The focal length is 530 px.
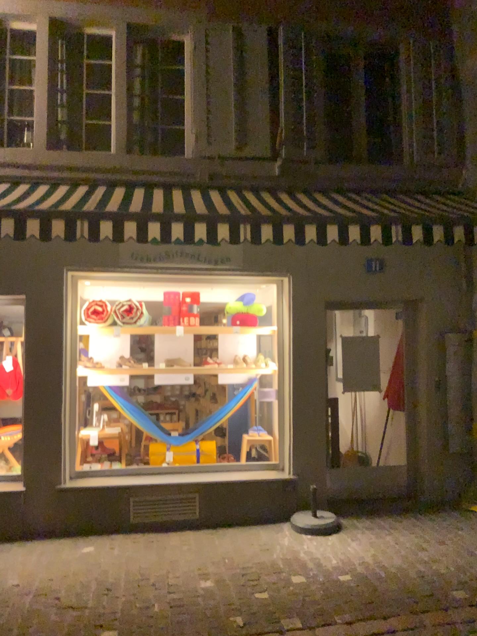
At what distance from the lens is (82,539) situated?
15.8 ft

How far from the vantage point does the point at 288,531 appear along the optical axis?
4.78 meters

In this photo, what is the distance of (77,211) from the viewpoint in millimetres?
3975

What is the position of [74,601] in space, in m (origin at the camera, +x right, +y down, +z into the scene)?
(-1.11, 1.97, 3.62)

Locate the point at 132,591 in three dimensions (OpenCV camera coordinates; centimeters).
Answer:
(-74, 197, 375)

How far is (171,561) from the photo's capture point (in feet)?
13.9

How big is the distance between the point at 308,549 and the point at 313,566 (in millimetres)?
316

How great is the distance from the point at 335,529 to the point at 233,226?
282cm

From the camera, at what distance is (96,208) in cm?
410

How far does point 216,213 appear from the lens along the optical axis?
4.18 meters

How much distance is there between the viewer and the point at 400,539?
4559mm

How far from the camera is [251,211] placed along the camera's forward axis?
170 inches

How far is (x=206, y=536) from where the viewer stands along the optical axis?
4.78 meters

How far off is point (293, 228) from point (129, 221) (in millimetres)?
1216

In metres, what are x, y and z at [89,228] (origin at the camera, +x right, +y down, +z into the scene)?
(-1.05, -0.59, 3.79)

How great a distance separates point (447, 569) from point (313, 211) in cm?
293
